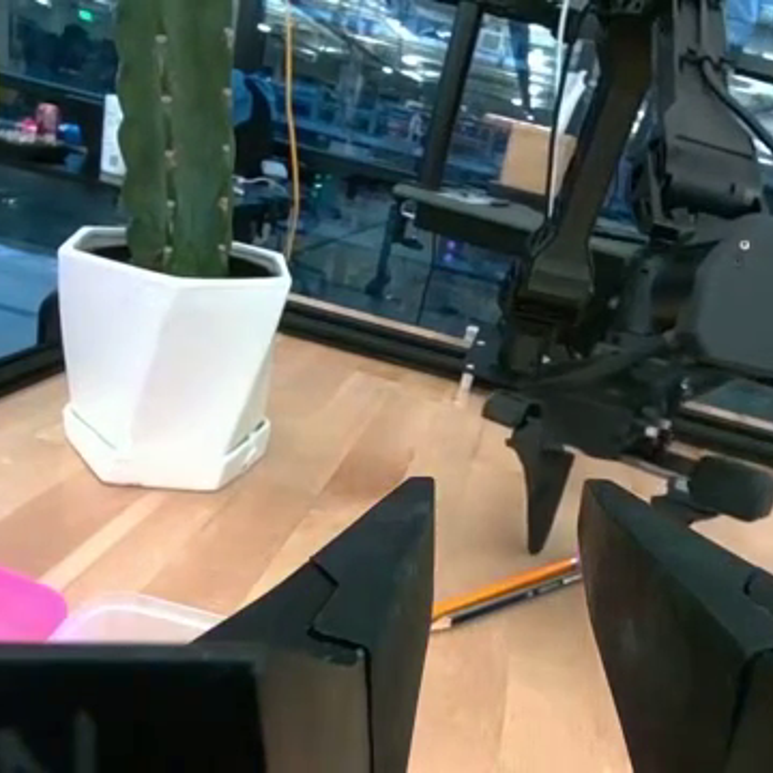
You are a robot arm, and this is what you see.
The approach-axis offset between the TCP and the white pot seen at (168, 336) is 10.9 inches.
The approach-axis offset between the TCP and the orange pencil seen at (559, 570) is 11.4 inches.
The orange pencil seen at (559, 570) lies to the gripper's right.
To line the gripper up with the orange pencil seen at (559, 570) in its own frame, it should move 2.4 inches to the right and 8.1 inches down.
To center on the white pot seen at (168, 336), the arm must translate left.
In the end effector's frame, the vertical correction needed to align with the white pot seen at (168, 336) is 1.8 inches down.
